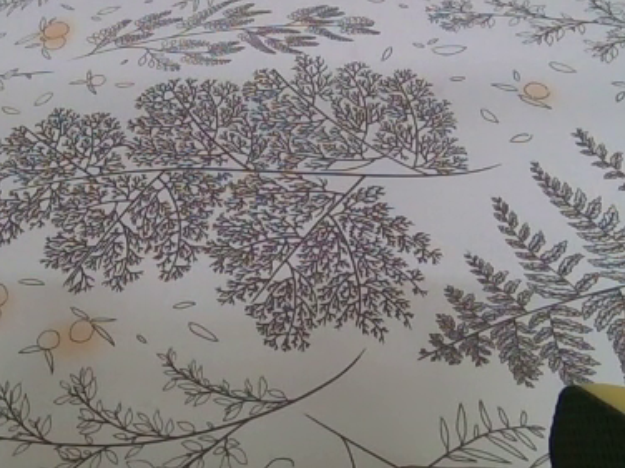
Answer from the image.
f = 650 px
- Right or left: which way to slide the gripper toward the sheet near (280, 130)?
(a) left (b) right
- b
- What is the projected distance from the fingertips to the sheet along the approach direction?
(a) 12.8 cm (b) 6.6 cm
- a
